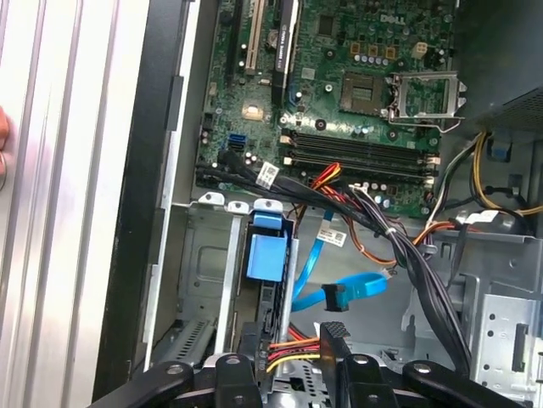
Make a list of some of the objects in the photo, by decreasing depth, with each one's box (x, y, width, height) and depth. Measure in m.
- green motherboard: [199, 0, 256, 217]; 0.346 m
- metal CPU socket bracket: [382, 71, 85, 62]; 0.343 m
- black RAM slot: [226, 0, 18, 87]; 0.342 m
- yellow wire: [473, 132, 70, 84]; 0.331 m
- black RAM slot: [292, 153, 136, 29]; 0.315 m
- black cable bundle: [198, 151, 273, 225]; 0.240 m
- blue plastic drive latch: [247, 234, 41, 48]; 0.202 m
- blue plastic drive latch: [253, 212, 30, 18]; 0.199 m

